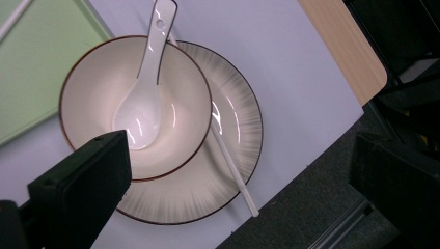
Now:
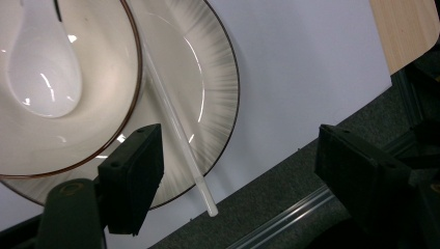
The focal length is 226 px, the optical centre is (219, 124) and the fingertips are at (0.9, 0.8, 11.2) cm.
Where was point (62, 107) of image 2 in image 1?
[145, 141]
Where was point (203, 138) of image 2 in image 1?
[239, 160]
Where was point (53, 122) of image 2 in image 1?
[137, 152]
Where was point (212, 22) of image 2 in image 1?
[238, 79]
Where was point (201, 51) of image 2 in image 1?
[232, 98]
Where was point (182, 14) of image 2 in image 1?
[217, 76]
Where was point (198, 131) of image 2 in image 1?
[235, 155]
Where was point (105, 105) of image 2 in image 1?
[173, 140]
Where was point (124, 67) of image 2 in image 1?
[185, 112]
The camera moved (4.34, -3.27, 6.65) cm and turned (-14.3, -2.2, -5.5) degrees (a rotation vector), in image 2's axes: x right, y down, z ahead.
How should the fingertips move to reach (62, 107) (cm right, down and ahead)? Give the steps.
Match in image 1: (145, 141)
Lens distortion: small
With the camera's turn undone = (145, 141) rotated by (14.3, 2.2, 5.5) degrees = (155, 78)
Parallax in x = 155 - 62 = 93 px
Pixels from centre = 155 - 219 = -64 px
Depth = (focal length × move right - pixels from centre × move ahead) / parallax = (226 × 4.34 - (-64) × 6.65) / 93 = (980.84 - (-425.6)) / 93 = 1406.44 / 93 = 15.1 cm
Right of the camera = (x - centre x) × depth / focal length = (62 - 219) × 15.1 / 226 = -10.5 cm
Down from the camera = (y - centre y) × depth / focal length = (107 - 124) × 15.1 / 226 = -1.1 cm
Offset = (right, down, depth) - fingertips = (-10.5, -1.1, 15.1) - (0.9, 0.8, 11.2) = (-11.4, -1.9, 3.9) cm
If I closed now, would that point be between the fingertips? no
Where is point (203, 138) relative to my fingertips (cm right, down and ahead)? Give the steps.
Match in image 1: (239, 160)
Lens distortion: small
With the camera's turn undone = (239, 160) rotated by (14.3, 2.2, 5.5) degrees = (247, 106)
Parallax in x = 247 - 203 = 44 px
Pixels from centre = 247 - 219 = 28 px
Depth = (focal length × move right - pixels from centre × move ahead) / parallax = (226 × 4.34 - 28 × 6.65) / 44 = (980.84 - 186.2) / 44 = 794.64 / 44 = 18.1 cm
Right of the camera = (x - centre x) × depth / focal length = (203 - 219) × 18.1 / 226 = -1.3 cm
Down from the camera = (y - centre y) × depth / focal length = (138 - 124) × 18.1 / 226 = 1.1 cm
Offset = (right, down, depth) - fingertips = (-1.3, 1.1, 18.1) - (0.9, 0.8, 11.2) = (-2.2, 0.3, 6.9) cm
If I closed now, would that point be between the fingertips? no
